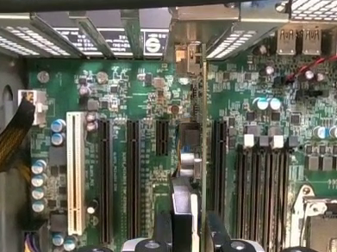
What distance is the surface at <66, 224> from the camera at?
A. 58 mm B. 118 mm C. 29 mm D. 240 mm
D
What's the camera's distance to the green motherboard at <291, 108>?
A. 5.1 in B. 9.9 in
B
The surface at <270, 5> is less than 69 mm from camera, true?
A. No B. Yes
A
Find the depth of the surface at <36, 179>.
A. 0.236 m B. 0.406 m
A
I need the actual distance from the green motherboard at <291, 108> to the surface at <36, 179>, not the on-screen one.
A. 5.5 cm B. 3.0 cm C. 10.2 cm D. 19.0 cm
D
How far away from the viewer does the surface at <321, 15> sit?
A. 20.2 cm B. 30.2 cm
A
